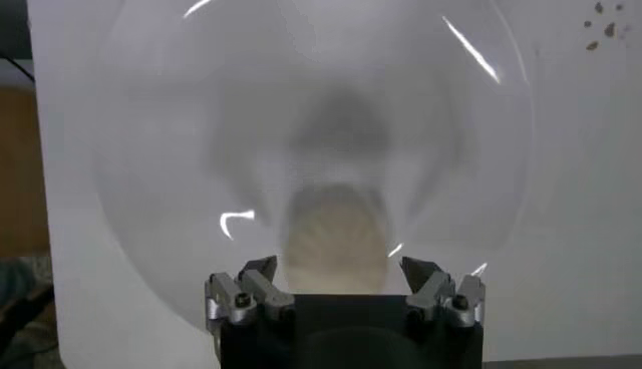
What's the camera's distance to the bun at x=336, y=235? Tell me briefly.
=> Looks like 0.261 m.
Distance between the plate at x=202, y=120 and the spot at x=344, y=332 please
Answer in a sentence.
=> It's about 0.185 m.
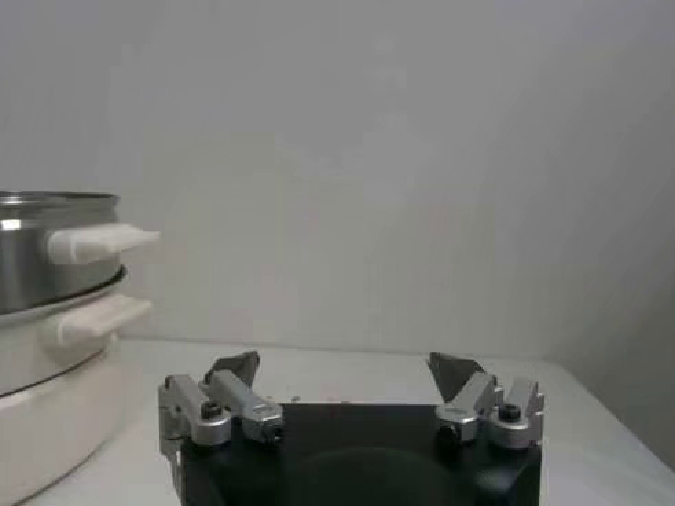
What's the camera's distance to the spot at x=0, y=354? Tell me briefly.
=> Looks like 0.292 m.
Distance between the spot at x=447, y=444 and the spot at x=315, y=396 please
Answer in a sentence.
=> It's about 0.378 m.
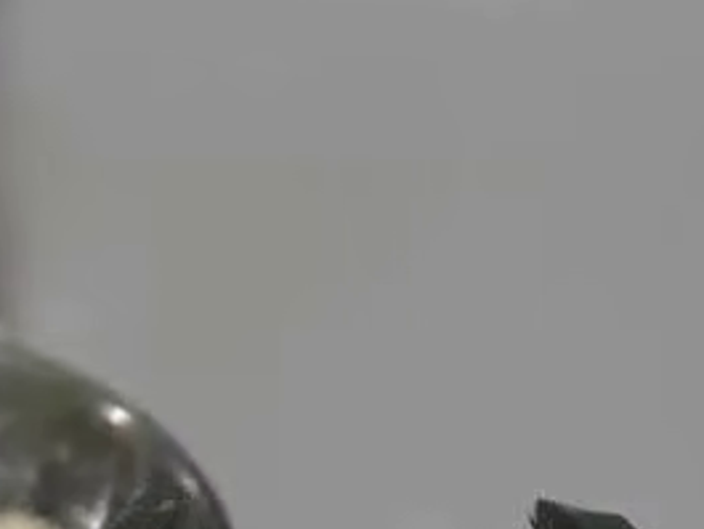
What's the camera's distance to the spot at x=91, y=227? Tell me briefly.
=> Looks like 0.874 m.
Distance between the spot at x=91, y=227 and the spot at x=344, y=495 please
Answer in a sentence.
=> It's about 0.448 m.
